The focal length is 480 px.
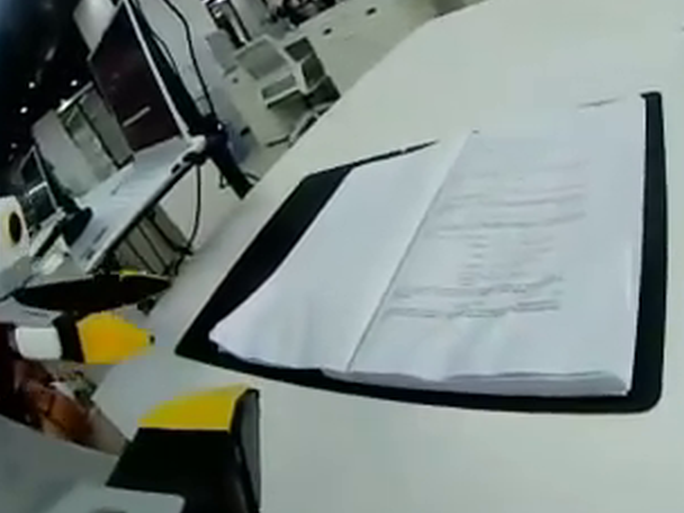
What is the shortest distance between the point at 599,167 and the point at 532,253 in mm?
96

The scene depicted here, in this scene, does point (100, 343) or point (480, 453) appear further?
point (100, 343)

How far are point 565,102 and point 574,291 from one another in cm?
27.5

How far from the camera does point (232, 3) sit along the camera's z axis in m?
5.266

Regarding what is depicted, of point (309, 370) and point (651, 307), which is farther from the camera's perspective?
point (309, 370)

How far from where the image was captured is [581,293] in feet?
0.791

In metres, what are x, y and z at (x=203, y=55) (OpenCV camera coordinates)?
(-1.356, -1.736, 3.953)

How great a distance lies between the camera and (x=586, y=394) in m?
0.210

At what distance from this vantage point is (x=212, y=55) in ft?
12.037

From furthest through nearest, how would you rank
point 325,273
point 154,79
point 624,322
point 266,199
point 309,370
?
point 266,199 > point 154,79 > point 325,273 > point 309,370 > point 624,322

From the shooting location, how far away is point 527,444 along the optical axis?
21.3 cm

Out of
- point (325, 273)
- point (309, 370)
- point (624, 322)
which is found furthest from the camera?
point (325, 273)

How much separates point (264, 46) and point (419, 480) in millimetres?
3421

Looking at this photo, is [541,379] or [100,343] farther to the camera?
[100,343]

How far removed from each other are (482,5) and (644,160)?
90.2 cm

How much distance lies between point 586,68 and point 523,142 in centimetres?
17.4

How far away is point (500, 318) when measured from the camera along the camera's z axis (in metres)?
0.267

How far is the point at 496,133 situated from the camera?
1.451 feet

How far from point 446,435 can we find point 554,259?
0.420 ft

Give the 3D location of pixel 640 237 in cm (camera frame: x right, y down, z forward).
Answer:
(18.0, -0.8, 24.9)

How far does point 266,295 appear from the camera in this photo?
48.1cm

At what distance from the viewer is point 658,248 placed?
0.782 ft

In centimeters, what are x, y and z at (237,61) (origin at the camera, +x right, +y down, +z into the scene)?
(-88.2, -144.8, 343.2)
